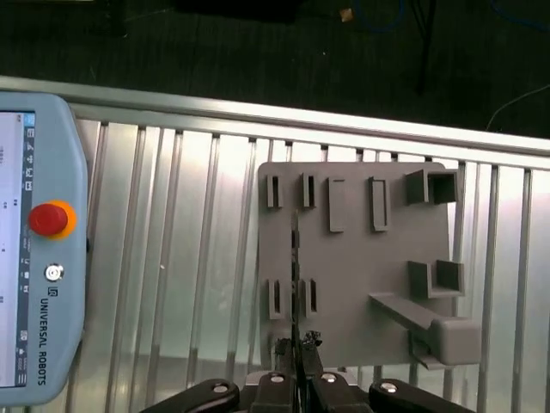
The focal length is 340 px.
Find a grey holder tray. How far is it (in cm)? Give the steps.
Pixel: (379, 284)
Edge pixels: (259, 265), (461, 265)
Span in the image = 461 − 259 = 202 px
Physical span ≈ 20.2 cm
Depth = focal length × physical span ÷ span in the image = 340 × 20.2 ÷ 202 = 34.0 cm
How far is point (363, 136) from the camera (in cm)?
37.7
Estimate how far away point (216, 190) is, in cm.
36.3
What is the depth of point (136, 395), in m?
0.348
